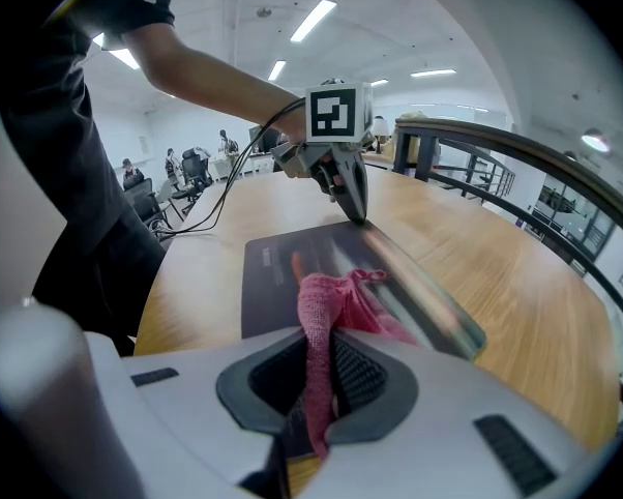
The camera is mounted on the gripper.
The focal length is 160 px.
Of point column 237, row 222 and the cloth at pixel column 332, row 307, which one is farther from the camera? point column 237, row 222
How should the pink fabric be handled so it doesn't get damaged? Hold it gently but firmly between the jaws and avoid yanking it, so it doesn't stretch or snag.
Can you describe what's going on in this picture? In a bright office-like room, a gripper in the foreground holds a piece of fabric over a mat on a wooden table, while a person in dark clothes works another gripper topped with a black-and-white marker.
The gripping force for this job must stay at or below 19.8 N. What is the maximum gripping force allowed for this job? The maximum gripping force allowed is 19.8 N.
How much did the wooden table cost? I can't tell the table's price from a photo.
